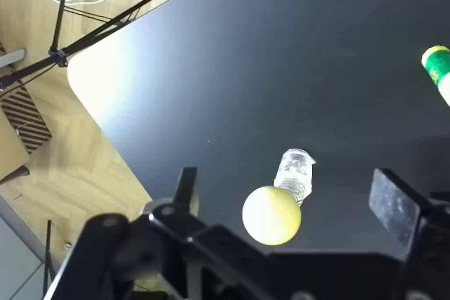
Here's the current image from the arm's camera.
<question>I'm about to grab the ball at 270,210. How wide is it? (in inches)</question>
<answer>2.8 in.</answer>
